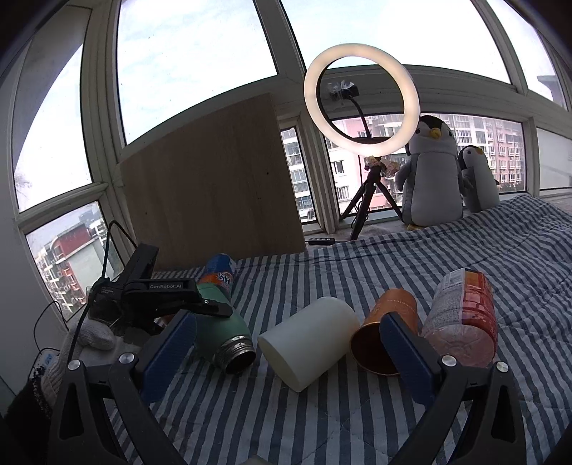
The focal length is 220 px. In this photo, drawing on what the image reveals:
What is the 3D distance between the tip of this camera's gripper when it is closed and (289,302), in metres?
0.235

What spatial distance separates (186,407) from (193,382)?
4.2 cm

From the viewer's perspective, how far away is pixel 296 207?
1.700 ft

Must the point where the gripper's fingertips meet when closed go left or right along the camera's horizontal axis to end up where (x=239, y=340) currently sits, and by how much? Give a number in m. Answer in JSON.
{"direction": "left", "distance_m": 0.056}

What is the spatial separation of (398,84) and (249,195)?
41.5 cm

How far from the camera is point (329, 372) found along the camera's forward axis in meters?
0.218

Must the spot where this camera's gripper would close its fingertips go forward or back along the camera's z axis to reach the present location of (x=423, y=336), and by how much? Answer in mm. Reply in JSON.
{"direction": "forward", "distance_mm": 32}

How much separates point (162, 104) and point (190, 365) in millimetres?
720

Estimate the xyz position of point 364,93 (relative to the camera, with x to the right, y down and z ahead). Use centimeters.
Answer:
(18.8, -37.1, 41.4)

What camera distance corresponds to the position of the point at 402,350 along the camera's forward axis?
79 millimetres

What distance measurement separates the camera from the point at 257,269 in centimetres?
48.7

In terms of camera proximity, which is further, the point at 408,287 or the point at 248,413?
the point at 408,287

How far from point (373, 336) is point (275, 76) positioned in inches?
23.51

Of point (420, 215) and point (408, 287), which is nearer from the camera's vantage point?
point (408, 287)

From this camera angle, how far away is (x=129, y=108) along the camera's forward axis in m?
0.516

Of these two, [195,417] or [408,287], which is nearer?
[195,417]

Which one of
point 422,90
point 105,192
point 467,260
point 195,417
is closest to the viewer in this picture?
point 195,417

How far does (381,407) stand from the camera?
157 mm

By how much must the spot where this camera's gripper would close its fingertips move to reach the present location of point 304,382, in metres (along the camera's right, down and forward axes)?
(0.015, 0.090, 0.049)

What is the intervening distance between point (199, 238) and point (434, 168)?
2.120ft

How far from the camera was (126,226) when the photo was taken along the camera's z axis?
67.5 centimetres

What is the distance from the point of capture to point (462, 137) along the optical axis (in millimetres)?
445

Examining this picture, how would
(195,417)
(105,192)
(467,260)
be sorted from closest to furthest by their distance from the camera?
(195,417)
(467,260)
(105,192)

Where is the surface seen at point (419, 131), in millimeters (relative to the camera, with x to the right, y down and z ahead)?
(326, -283, 413)

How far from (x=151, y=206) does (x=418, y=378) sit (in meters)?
0.719

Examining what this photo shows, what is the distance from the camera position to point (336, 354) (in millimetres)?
203

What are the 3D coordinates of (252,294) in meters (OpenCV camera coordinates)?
(-0.065, 0.088, 0.406)
